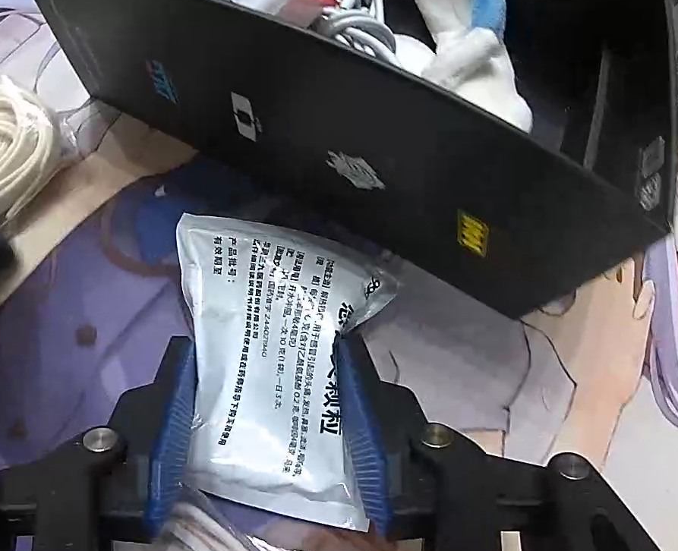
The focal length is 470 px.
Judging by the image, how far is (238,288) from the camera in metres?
0.122

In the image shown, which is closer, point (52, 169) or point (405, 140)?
point (405, 140)

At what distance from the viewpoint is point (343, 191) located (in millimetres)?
120

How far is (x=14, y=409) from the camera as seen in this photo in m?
0.115

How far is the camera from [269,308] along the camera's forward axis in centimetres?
12.0

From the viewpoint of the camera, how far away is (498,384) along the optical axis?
0.132m

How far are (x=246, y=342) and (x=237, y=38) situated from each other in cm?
7.5

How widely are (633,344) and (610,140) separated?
0.072 m

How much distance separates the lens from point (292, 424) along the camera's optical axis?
0.378 ft

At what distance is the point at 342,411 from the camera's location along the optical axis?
11.3 cm

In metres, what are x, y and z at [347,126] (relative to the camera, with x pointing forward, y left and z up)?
(0.094, -0.002, 0.031)

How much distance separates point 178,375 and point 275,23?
0.077 metres

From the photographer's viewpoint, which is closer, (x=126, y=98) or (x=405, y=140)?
(x=405, y=140)

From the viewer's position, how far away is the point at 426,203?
0.106 metres

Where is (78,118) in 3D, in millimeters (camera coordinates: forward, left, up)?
(146, 95, 58)

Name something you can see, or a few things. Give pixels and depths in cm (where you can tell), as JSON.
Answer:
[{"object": "white printed pouch", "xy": [282, 357], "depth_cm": 11.8}, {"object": "white plush toy", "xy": [464, 45], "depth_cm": 13.0}, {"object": "white cable", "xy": [350, 7]}, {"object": "printed mat", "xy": [509, 395], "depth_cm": 13.2}, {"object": "black box", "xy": [395, 159], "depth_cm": 9.6}]

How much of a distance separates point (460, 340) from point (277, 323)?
5.5 centimetres

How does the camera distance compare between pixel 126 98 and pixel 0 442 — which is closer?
pixel 0 442
